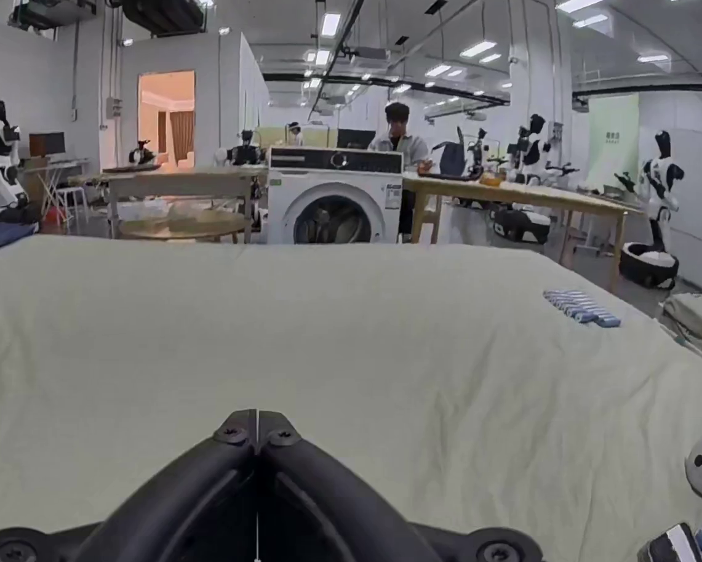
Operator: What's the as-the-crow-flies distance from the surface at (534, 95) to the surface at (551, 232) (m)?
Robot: 3.14 meters.
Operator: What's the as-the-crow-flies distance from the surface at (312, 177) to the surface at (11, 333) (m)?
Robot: 1.27 meters.
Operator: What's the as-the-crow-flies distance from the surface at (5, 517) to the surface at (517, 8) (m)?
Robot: 8.31 meters.
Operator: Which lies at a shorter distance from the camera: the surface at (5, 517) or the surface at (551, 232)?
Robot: The surface at (5, 517).
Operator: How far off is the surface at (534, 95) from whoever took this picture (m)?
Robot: 5.60 meters.
